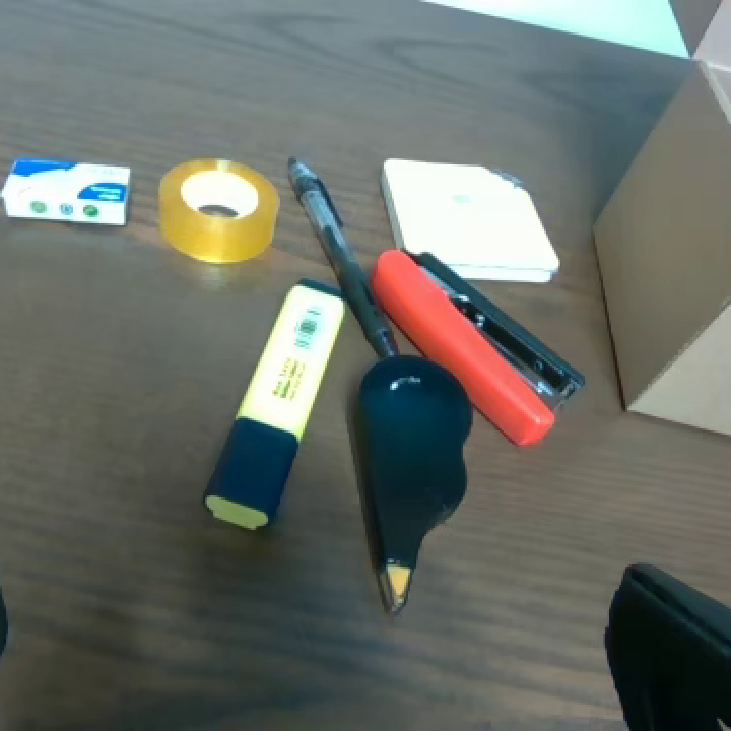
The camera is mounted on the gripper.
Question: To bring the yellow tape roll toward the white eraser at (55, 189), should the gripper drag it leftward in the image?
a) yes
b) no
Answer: a)

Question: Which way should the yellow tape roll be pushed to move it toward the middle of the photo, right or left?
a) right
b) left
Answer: a)

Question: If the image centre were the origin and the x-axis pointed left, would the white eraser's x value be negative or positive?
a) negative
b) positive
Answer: b)

